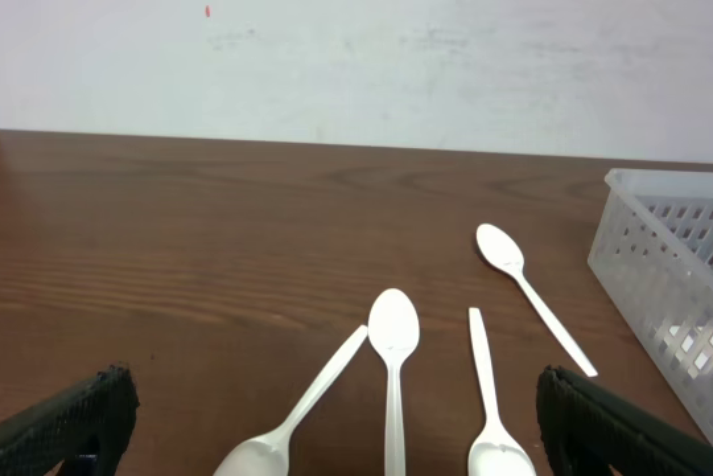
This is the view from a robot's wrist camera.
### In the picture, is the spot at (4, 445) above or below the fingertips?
Below.

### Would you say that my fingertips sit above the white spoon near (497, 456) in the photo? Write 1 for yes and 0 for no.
1.

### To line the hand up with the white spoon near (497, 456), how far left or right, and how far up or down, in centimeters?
9.2 cm right / 14.0 cm down.

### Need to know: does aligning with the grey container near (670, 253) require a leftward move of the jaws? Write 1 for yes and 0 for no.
0

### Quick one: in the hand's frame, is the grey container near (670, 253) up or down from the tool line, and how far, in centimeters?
5.9 cm down.

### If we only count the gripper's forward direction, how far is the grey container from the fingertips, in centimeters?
About 17.5 cm.

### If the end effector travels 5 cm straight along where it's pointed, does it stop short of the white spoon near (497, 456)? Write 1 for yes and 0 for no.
1

